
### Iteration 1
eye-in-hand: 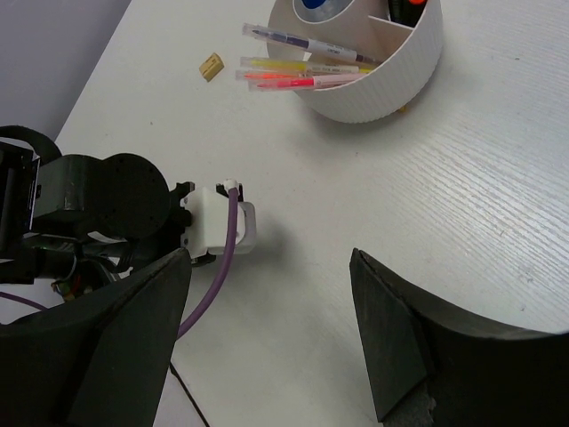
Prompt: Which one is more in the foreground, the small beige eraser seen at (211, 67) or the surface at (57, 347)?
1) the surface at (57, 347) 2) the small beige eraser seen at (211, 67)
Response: 1) the surface at (57, 347)


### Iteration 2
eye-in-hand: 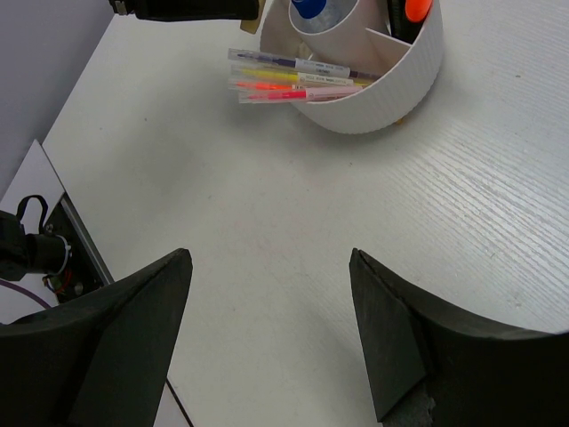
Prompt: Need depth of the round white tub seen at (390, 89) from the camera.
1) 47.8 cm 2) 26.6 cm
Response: 2) 26.6 cm

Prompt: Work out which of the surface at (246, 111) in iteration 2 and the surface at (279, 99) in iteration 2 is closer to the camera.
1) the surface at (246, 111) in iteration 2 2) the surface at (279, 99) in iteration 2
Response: 2) the surface at (279, 99) in iteration 2

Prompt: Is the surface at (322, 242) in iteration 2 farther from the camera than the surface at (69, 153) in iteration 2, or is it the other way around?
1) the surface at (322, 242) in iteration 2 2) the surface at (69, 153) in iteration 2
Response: 2) the surface at (69, 153) in iteration 2

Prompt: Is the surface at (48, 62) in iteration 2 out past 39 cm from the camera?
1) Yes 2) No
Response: 1) Yes

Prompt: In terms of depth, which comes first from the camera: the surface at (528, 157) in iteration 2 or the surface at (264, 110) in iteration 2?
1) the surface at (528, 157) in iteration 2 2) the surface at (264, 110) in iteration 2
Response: 1) the surface at (528, 157) in iteration 2

